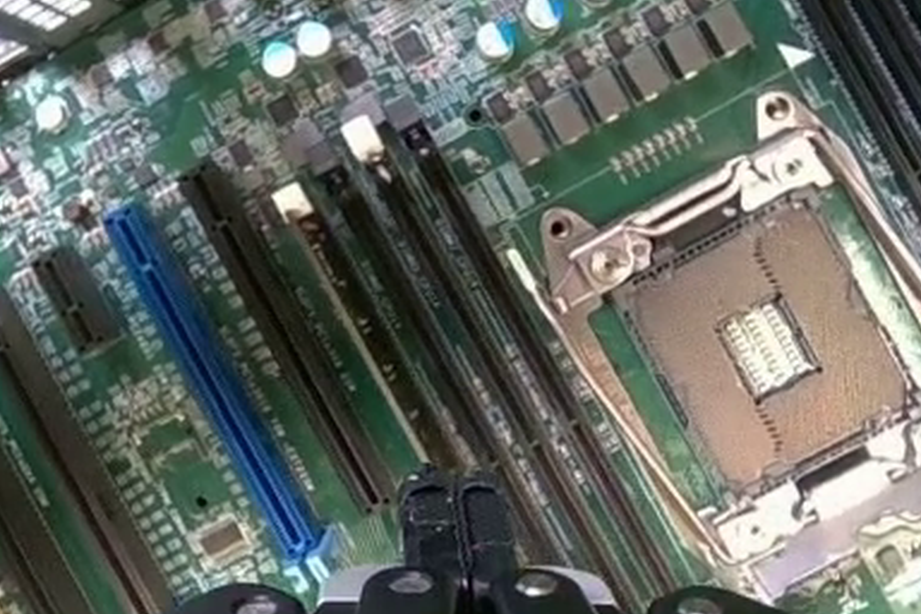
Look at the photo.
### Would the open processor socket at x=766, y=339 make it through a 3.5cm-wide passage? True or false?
False.

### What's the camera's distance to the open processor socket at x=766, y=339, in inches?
8.5

